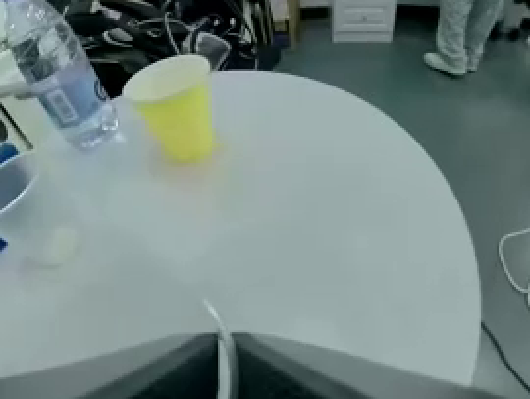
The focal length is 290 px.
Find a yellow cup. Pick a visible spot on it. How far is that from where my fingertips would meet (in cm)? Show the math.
Where the fingertips would meet: pixel (206, 325), depth ≈ 10.7 cm
Yellow cup: pixel (175, 111), depth ≈ 21.8 cm
Ahead = object depth − fingertip depth = 21.8 − 10.7 = 11.1 cm
Right of the fingertips ≈ -3.0 cm
Down from the fingertips ≈ -11.1 cm
Total distance = √(ahead² + right² + down²) = √(11.1² + (-3.0)² + (-11.1)²) = 16.0 cm
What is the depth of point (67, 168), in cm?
31.0
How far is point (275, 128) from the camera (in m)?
0.274
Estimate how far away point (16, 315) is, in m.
0.195
